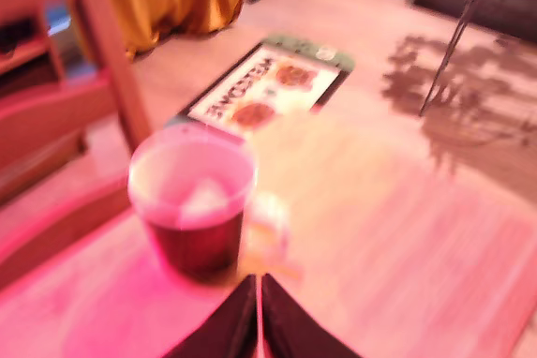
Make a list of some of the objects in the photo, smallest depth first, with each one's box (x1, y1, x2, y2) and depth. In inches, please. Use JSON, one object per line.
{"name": "glass mug", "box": [127, 123, 288, 276], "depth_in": 12.3}
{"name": "welcome door mat", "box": [180, 35, 354, 137], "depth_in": 70.3}

